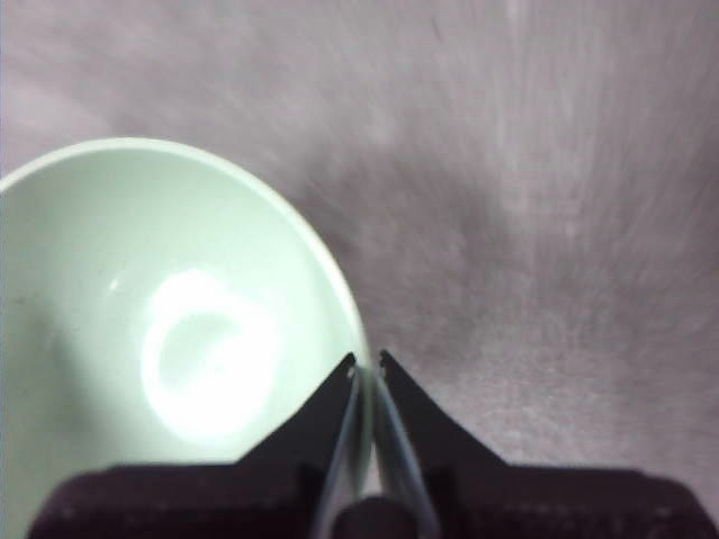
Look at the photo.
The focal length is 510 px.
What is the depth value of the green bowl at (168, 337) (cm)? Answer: approx. 18.0 cm
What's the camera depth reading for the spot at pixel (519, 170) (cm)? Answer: approx. 22.6 cm
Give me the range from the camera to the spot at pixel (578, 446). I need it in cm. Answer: approx. 19.5 cm
